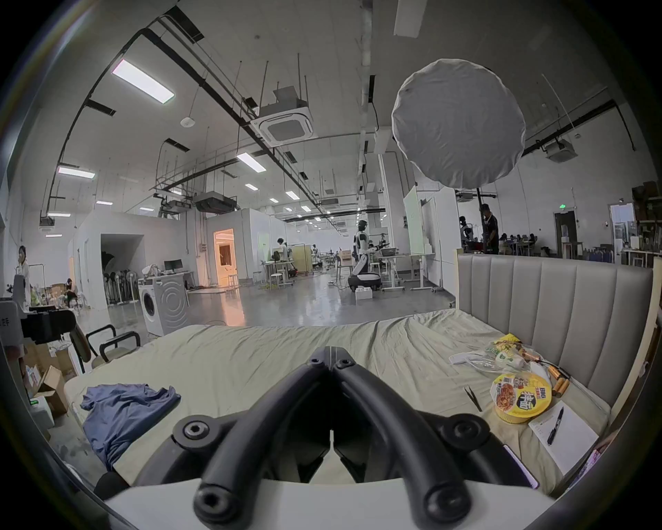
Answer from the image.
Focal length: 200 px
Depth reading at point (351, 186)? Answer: 7.95 meters
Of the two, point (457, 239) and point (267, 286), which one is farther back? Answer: Point (267, 286)
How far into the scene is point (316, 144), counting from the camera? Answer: 6.36 meters
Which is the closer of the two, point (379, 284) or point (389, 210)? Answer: Point (379, 284)
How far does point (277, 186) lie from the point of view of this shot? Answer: 7.74 meters
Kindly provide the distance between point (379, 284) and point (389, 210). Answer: 2.88 meters
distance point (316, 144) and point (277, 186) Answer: 2.50 meters
